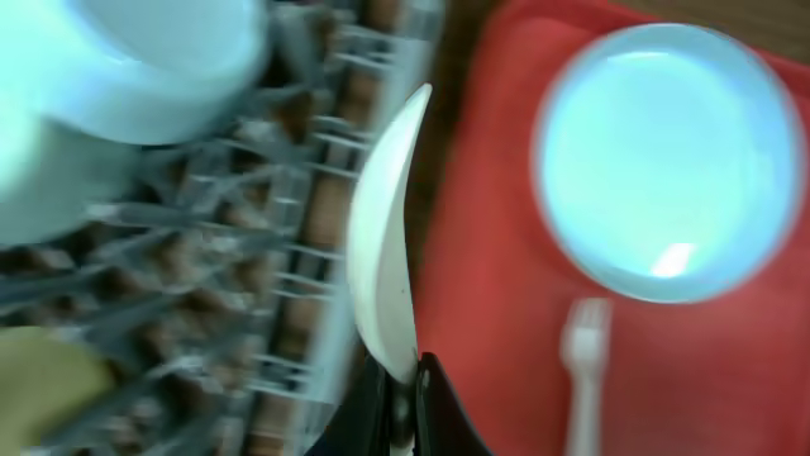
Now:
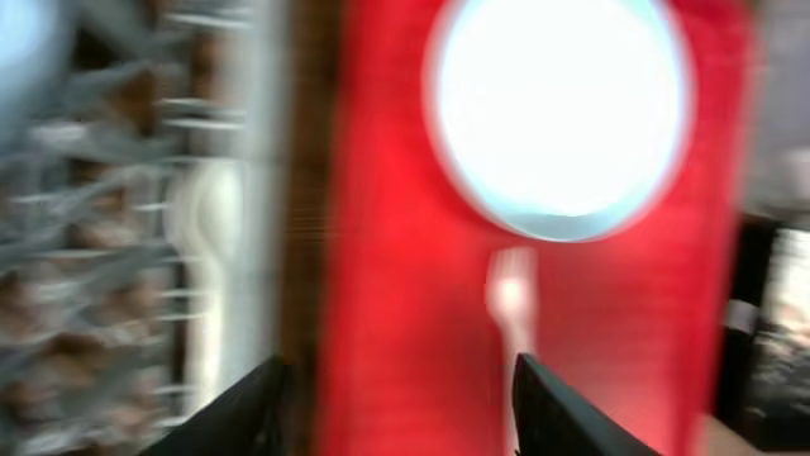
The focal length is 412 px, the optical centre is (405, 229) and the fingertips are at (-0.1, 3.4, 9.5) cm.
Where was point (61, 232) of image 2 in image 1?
[216, 208]
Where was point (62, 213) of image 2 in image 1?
[220, 192]
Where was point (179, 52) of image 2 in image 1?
[331, 81]
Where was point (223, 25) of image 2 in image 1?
[371, 65]
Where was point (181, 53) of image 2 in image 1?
[333, 82]
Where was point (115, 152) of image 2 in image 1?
[271, 153]
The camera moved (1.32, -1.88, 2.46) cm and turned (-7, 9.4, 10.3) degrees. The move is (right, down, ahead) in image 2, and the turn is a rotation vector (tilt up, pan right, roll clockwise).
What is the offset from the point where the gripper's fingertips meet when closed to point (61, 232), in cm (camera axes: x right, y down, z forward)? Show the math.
Same point in image 1: (216, 208)
Lens distortion: too large to triangulate
Depth by eye ≈ 19.9 cm
Right of the camera ≈ -16.9 cm
Down from the camera ≈ 0.1 cm
Offset = (right, down, depth) - fingertips = (-16.9, 0.1, 19.9) - (-0.1, 3.4, 9.5) = (-16.8, -3.3, 10.4) cm
Between the fingers? no
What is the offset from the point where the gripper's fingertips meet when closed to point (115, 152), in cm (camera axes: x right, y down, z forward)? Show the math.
Same point in image 1: (271, 153)
Lens distortion: small
Corrected for the turn = (271, 153) rotated by (7, -9.4, -10.3) degrees = (169, 127)
Shift in x = 169 - 115 = 54 px
Pixels from centre = 169 - 405 = -236 px
Depth = (focal length * move right - pixels from centre * move ahead) / shift = (412 * 1.32 - (-236) * 2.46) / 54 = (543.84 - (-580.56)) / 54 = 1124.4 / 54 = 20.8 cm
Right of the camera ≈ -14.9 cm
Down from the camera ≈ -3.9 cm
Offset = (right, down, depth) - fingertips = (-14.9, -3.9, 20.8) - (-0.1, 3.4, 9.5) = (-14.8, -7.3, 11.3) cm
Between the fingers? no
